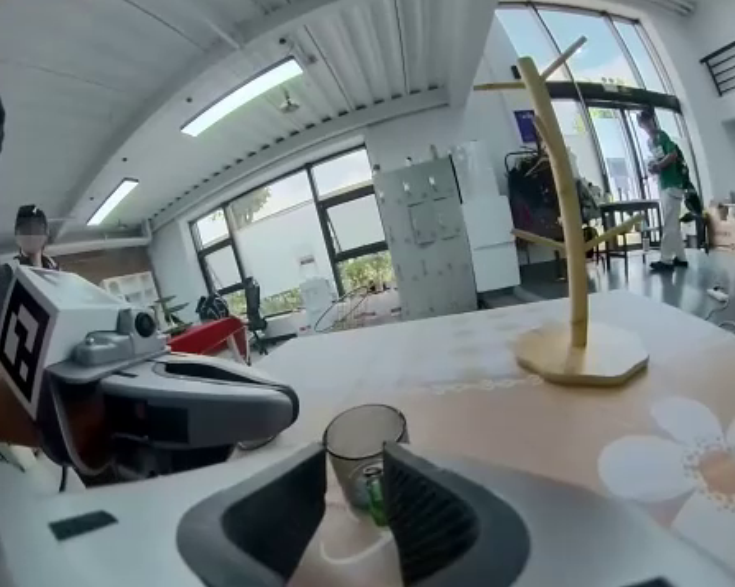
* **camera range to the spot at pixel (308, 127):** 3.07 metres
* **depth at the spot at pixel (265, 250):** 3.88 metres
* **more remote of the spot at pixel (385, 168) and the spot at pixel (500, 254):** the spot at pixel (385, 168)
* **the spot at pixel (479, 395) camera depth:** 0.23 metres
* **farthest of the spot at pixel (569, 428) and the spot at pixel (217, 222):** the spot at pixel (217, 222)
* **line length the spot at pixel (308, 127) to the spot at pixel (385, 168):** 1.20 metres
